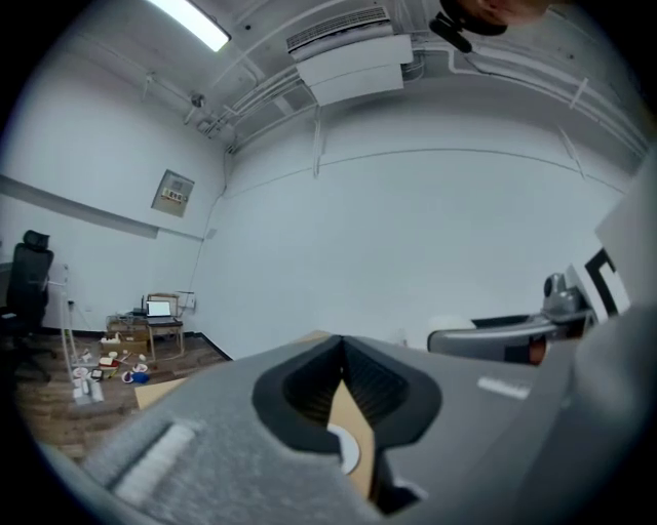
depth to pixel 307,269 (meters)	1.11
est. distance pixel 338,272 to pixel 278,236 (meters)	0.63
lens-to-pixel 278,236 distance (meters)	1.27
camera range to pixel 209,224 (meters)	1.78
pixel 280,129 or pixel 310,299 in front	pixel 310,299
